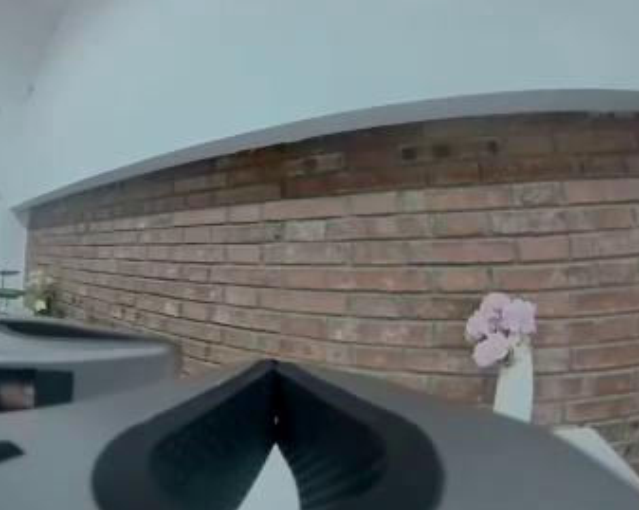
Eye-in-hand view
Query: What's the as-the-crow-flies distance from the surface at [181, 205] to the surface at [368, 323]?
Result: 66.9 cm
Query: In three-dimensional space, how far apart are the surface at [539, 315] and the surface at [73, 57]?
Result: 220.6 cm
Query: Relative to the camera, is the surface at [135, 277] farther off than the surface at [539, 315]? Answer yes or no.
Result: Yes
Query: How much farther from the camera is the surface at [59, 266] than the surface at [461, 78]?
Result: 67.5 cm
